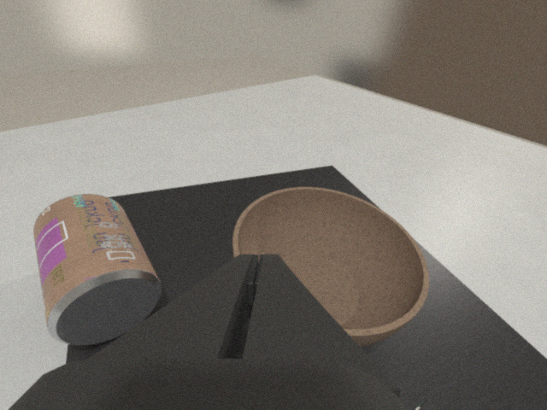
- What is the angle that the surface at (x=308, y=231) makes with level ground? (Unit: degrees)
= 48
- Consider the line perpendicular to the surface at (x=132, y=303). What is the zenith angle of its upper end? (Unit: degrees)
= 90
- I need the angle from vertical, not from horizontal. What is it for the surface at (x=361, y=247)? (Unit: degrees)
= 37
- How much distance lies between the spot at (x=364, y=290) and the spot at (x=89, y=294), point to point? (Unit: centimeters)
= 23
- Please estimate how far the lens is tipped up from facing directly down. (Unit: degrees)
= 52
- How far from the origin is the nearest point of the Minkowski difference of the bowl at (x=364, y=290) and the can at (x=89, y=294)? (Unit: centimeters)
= 6
